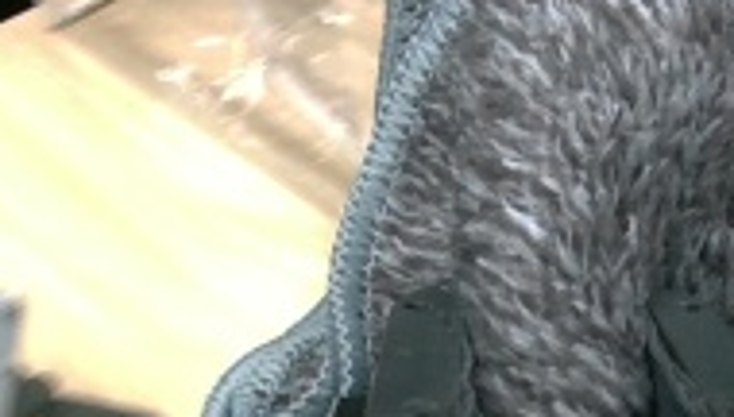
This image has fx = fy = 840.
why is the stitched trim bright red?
it's not red, it's pale blue-grey
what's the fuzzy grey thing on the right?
it's a piece of fluffy cloth with a stitched edge.
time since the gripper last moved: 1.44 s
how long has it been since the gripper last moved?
it's been 1.44 s since the gripper last moved.
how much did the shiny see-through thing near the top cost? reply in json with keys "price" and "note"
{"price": null, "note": "can't tell the price from a photo"}
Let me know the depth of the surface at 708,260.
10.6 centimetres
